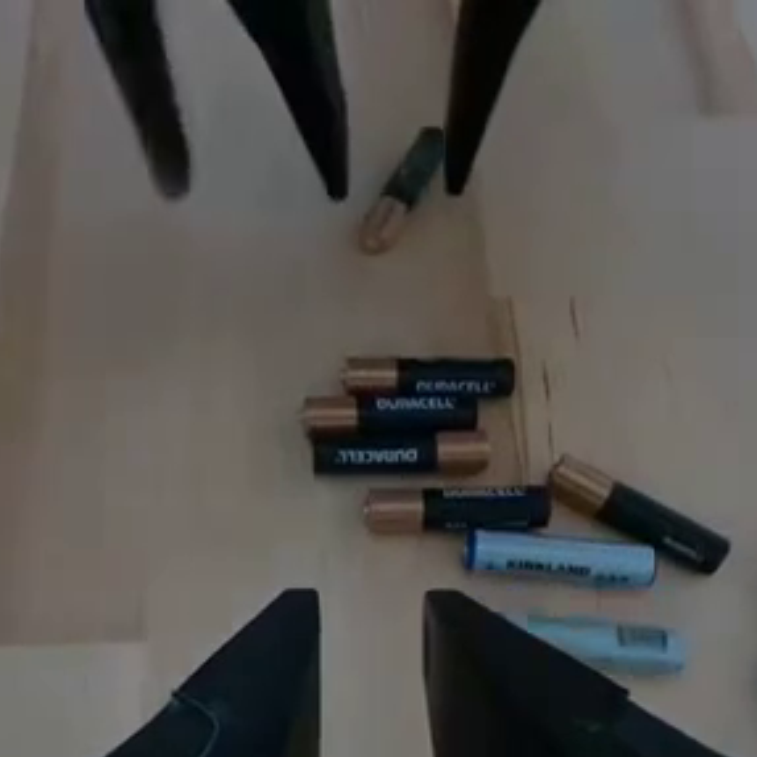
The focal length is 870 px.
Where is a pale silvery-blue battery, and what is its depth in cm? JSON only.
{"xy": [581, 563], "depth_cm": 19.6}
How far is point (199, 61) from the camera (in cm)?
27.4
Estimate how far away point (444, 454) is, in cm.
20.9
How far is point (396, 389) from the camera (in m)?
0.218
